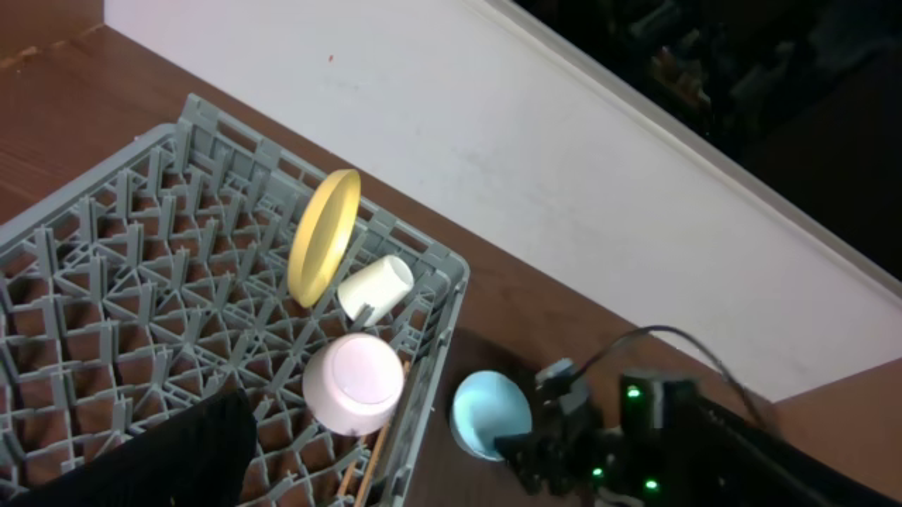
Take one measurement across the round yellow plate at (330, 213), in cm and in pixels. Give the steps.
Real span ≈ 17.0 cm
Opposite edges: (300, 304), (344, 170)
Span in pixels = √((344 - 300)² + (304 - 170)²) = 141 px
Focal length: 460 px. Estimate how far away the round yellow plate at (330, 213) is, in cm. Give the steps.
Distance from the camera = focal length × real span / span in pixels = 460 × 17.0 / 141 = 55.5 cm
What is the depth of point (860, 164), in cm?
81.4
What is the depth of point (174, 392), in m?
0.485
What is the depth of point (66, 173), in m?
0.581
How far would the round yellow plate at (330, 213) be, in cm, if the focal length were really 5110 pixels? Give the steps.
Distance from the camera = focal length × real span / span in pixels = 5110 × 17.0 / 141 = 616.1 cm
